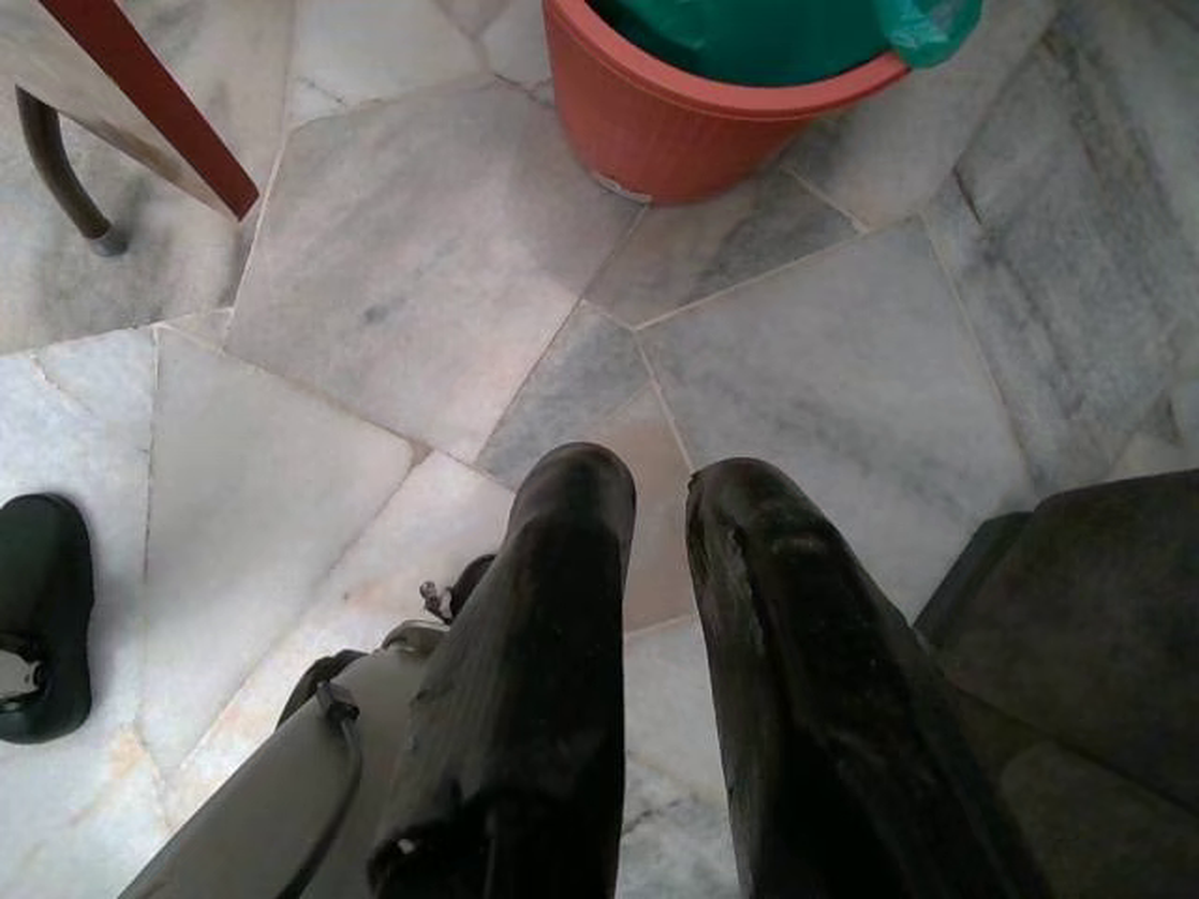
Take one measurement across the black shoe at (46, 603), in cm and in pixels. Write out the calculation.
Actual span ≈ 19.0 cm
Endpoints: (46, 495), (46, 740)
Apparent span = 740 - 495 = 245 px
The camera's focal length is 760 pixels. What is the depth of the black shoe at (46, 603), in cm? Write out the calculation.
Distance from the camera = focal length · actual span / apparent span = 760 · 19.0 / 245 = 58.9 cm
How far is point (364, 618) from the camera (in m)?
0.625
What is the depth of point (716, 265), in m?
0.658
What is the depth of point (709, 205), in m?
0.658
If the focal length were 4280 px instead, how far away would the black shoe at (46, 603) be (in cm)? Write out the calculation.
Distance from the camera = focal length · actual span / apparent span = 4280 · 19.0 / 245 = 331.9 cm
